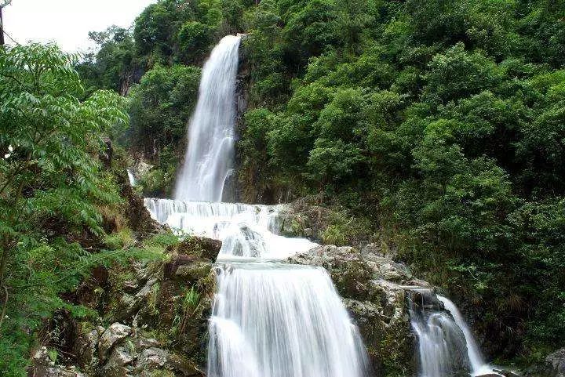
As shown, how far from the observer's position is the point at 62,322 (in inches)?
241

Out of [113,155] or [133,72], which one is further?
[133,72]

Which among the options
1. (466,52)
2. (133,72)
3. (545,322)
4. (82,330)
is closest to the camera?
(82,330)

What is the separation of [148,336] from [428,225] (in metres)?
7.91

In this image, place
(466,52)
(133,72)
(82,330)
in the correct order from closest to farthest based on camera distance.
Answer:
(82,330) < (466,52) < (133,72)

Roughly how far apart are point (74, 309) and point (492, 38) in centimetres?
1643

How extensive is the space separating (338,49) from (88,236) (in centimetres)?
1554

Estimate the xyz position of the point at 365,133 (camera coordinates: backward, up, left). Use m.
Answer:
(-14.20, 2.06, -3.10)

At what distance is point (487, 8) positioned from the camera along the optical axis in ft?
53.1

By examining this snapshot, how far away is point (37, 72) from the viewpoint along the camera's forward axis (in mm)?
3402

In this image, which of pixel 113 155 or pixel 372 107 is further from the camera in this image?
pixel 372 107

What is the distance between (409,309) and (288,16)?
1976 centimetres

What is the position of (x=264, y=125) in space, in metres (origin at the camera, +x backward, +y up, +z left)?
(-18.34, 3.04, 0.85)

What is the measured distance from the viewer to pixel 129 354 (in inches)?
229

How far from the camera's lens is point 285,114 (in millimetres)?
17844

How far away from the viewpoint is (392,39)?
17.3 m

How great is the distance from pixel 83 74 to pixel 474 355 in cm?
3791

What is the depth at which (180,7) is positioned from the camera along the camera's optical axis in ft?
106

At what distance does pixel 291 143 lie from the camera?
16.4 meters

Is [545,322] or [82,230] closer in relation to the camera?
[82,230]

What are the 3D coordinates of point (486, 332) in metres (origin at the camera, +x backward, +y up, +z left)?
(-9.97, -3.80, -5.37)

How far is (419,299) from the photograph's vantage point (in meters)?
8.78

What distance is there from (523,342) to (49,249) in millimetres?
10464
